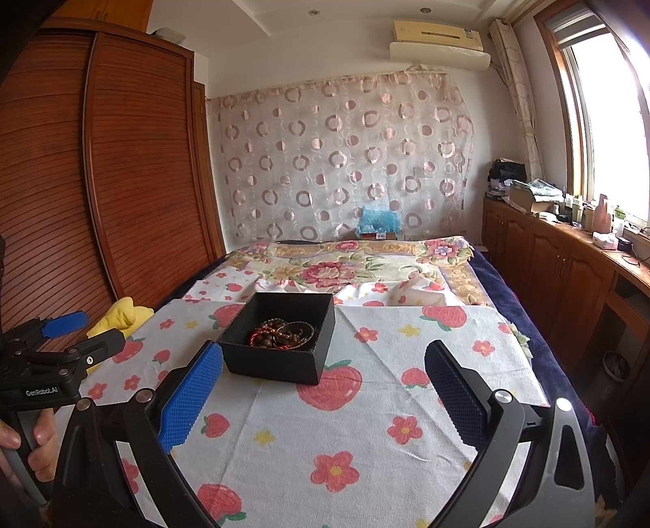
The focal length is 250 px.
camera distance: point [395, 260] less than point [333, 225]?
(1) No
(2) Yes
2
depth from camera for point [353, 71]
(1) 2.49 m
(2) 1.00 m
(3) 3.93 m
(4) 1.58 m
4
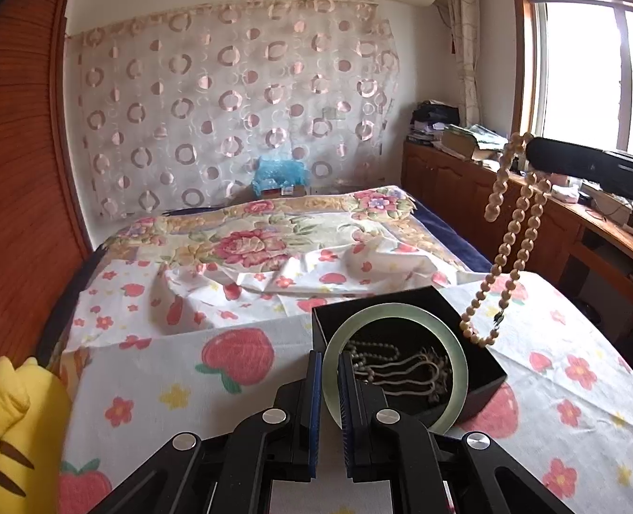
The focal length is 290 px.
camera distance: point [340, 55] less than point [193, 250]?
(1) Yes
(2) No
2
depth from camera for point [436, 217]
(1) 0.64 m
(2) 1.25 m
2
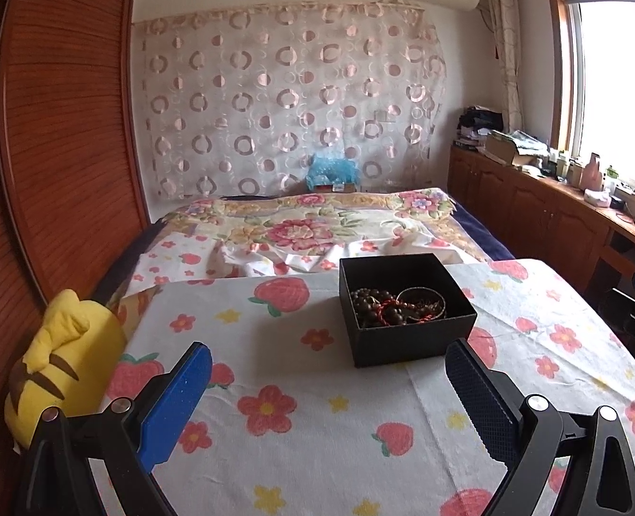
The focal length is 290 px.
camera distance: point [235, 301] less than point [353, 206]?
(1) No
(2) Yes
2
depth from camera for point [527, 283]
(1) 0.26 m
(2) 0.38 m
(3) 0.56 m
2
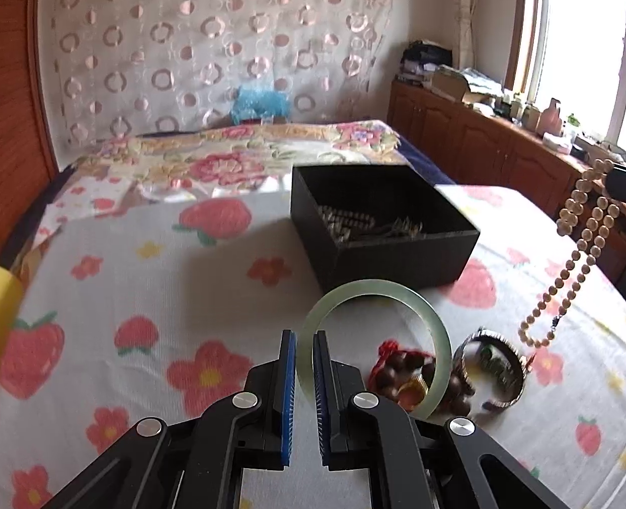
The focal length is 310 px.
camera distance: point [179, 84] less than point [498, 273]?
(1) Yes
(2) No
2
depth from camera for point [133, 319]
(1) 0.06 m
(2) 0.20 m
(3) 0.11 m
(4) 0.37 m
2
